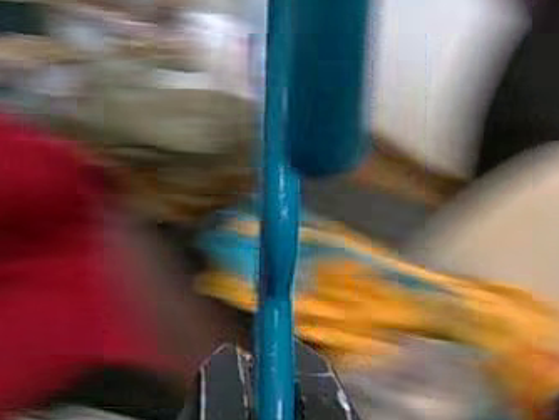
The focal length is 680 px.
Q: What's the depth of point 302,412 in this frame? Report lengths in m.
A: 0.081 meters.
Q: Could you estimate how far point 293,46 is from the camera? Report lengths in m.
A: 0.082 meters.
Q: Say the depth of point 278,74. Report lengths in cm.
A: 8.5 centimeters.
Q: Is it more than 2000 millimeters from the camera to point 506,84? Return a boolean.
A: False
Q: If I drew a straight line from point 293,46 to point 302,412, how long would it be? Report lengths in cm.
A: 4.3 centimeters.
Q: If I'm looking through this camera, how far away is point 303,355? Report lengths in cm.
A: 9.6 centimeters.
